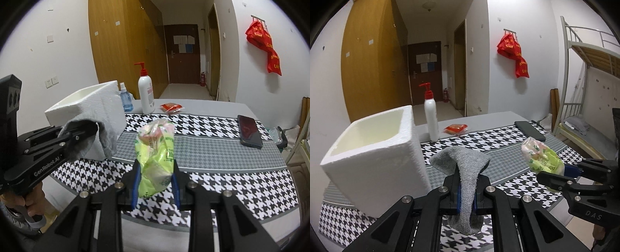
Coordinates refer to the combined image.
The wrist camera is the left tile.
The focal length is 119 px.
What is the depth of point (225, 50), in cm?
116.1
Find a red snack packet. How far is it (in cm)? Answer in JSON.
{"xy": [171, 107], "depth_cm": 43.2}
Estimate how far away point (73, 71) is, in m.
1.065
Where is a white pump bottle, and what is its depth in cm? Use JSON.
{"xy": [146, 93], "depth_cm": 41.0}
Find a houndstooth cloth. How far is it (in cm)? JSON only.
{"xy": [213, 134], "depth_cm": 32.1}
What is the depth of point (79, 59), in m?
1.094
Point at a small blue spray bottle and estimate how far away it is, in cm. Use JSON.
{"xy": [126, 101], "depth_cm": 48.5}
